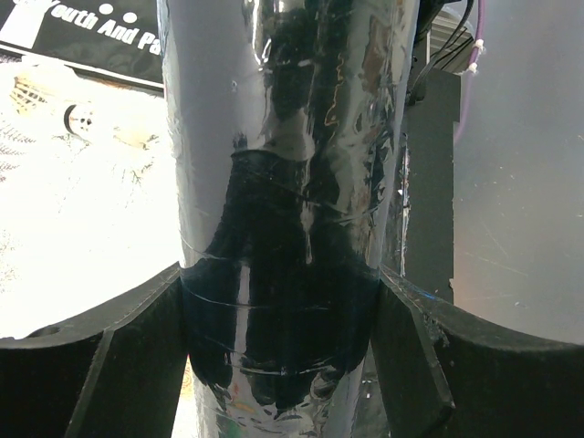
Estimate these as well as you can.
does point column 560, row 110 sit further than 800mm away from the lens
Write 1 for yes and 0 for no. 0
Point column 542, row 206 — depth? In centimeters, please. 39.5cm
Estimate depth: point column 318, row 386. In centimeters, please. 10.7cm
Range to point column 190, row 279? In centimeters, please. 10.4cm
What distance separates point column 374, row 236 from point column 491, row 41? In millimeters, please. 480mm
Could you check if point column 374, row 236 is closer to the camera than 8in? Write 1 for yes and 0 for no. 1
